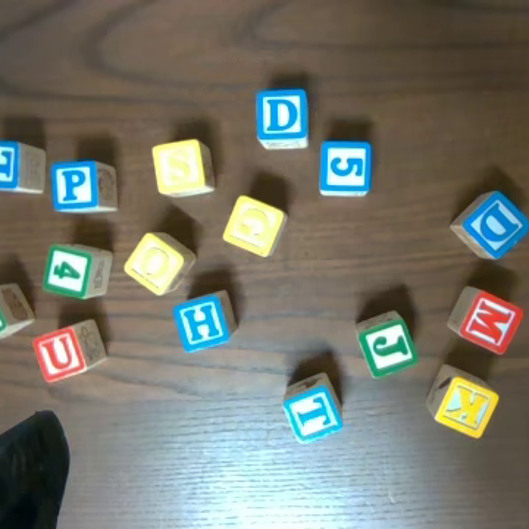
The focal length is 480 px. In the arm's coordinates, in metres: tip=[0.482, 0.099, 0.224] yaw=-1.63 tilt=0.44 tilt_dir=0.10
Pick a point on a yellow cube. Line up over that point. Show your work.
Yellow cube: pixel (257, 221)
Where the gripper would land: (317, 316)
Error right in the picture ≈ -0.037 m
Error up in the picture ≈ 0.061 m
Picture right, in the arm's axes = (cos(yaw), sin(yaw)) = (cos(-1.63), sin(-1.63)) = (-0.059, -0.998)
Picture up, in the arm's axes = (-sin(yaw), cos(yaw)) = (0.998, -0.059)
Move = error right * picture right + error up * picture up = -0.037 * (-0.059, -0.998) + 0.061 * (0.998, -0.059) = (0.063, 0.033) m
Target = tip + move = (0.482, 0.099) + (0.063, 0.033) = (0.545, 0.132) m
Length of the move = sqrt(0.063^2 + 0.033^2) = 0.071 m
Already lined up (within 0.02 m)? 0.071 >= 0.02, so no
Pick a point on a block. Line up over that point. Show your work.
Block: pixel (463, 398)
Where the gripper would land: (317, 316)
Error right in the picture ≈ 0.089 m
Error up in the picture ≈ -0.046 m
Picture right, in the arm's axes = (cos(yaw), sin(yaw)) = (cos(-1.63), sin(-1.63)) = (-0.059, -0.998)
Picture up, in the arm's axes = (-sin(yaw), cos(yaw)) = (0.998, -0.059)
Move = error right * picture right + error up * picture up = 0.089 * (-0.059, -0.998) + (-0.046) * (0.998, -0.059) = (-0.051, -0.086) m
Target = tip + move = (0.482, 0.099) + (-0.051, -0.086) = (0.431, 0.013) m
Length of the move = sqrt((-0.051)^2 + (-0.086)^2) = 0.100 m
Already lined up (within 0.02 m)? 0.100 >= 0.02, so no
